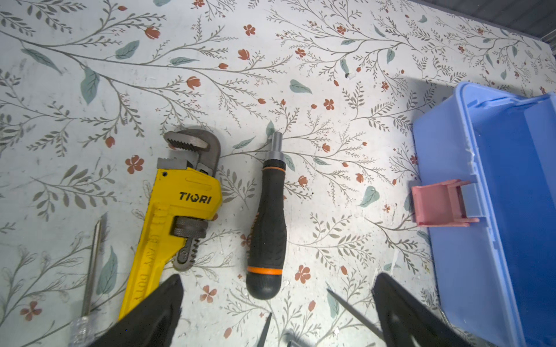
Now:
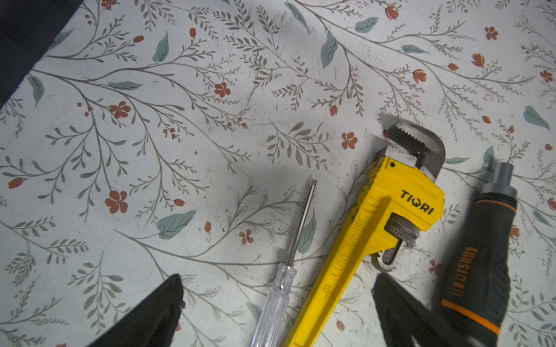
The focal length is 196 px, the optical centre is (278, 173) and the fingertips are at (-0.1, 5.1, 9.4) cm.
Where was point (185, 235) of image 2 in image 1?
out of view
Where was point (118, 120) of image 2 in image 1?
out of view
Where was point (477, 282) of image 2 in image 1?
[256, 241]
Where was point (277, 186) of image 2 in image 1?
[59, 241]
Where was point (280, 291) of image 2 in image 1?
[78, 346]
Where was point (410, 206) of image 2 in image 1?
[190, 204]
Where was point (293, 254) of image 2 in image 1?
[87, 301]
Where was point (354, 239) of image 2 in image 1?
[150, 256]
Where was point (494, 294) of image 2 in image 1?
[267, 245]
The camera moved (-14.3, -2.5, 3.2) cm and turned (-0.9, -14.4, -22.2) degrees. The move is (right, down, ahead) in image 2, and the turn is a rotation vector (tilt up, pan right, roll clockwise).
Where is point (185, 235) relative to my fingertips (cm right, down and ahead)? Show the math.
Match in image 1: out of view, so can't triangulate
Depth by eye ≈ 16.1 cm
Right of the camera ≈ -7.7 cm
Down from the camera ≈ 4.8 cm
Offset = (right, down, depth) − fingertips = (-7.7, 4.8, 16.1) − (-0.1, 5.1, 9.4) = (-7.6, -0.3, 6.7) cm
Would the fingertips close on that exact spot? no
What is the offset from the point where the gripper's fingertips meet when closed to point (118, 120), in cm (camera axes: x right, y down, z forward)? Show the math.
Match in image 1: out of view, so can't triangulate
Depth by eye ≈ 17.2 cm
Right of the camera ≈ -14.1 cm
Down from the camera ≈ -4.4 cm
Offset = (right, down, depth) − fingertips = (-14.1, -4.4, 17.2) − (-0.1, 5.1, 9.4) = (-14.0, -9.5, 7.8) cm
Would the fingertips close on that exact spot? no
